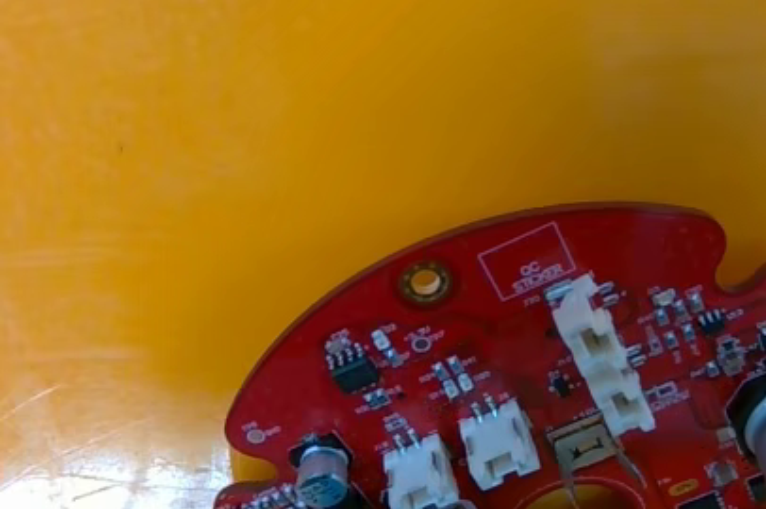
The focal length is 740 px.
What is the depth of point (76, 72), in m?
0.086
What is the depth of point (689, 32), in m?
0.092
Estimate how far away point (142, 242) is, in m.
0.094
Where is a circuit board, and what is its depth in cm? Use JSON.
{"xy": [448, 336], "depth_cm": 9.2}
